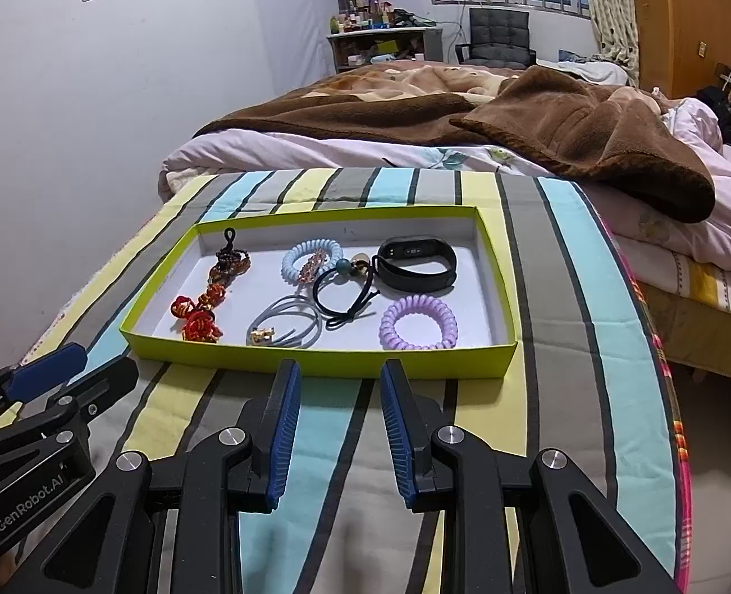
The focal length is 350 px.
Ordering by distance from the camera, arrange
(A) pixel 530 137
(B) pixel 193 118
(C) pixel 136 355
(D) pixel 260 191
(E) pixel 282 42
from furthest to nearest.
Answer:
(E) pixel 282 42, (B) pixel 193 118, (A) pixel 530 137, (D) pixel 260 191, (C) pixel 136 355

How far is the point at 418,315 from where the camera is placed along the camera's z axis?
0.244m

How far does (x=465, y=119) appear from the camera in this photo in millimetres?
594

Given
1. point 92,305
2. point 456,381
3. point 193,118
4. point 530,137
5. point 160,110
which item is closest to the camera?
point 456,381

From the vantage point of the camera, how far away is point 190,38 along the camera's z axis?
1.091 metres

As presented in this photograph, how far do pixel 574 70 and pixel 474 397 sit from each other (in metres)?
2.385

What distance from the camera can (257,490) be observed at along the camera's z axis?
65 millimetres

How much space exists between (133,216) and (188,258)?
3.945 ft

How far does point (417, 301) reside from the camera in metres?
0.244

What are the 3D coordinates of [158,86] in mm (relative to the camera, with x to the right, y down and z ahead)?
(-855, -885, 1061)

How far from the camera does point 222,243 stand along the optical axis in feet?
1.080

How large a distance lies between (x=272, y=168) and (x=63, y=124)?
962mm

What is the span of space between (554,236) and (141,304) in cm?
37.7

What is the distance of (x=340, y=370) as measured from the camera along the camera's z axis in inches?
8.16

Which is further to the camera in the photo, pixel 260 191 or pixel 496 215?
pixel 260 191

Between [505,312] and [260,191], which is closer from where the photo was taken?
[505,312]

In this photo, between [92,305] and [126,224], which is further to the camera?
[126,224]

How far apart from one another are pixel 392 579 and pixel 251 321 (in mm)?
204

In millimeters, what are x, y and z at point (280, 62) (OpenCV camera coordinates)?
(-478, -1389, 1657)

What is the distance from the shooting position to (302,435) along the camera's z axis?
18.8 centimetres

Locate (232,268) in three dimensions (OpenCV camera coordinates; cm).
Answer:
(-11.7, -2.5, 28.9)

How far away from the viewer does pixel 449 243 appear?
0.299m

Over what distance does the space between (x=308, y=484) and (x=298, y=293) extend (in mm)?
150
